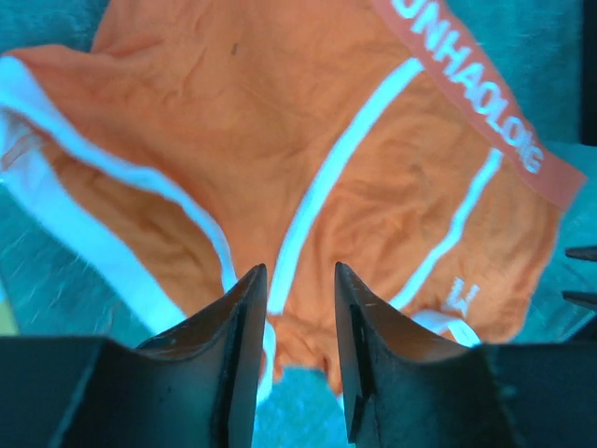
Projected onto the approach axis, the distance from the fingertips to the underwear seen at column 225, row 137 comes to 5 centimeters.
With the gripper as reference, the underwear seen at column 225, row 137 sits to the left.
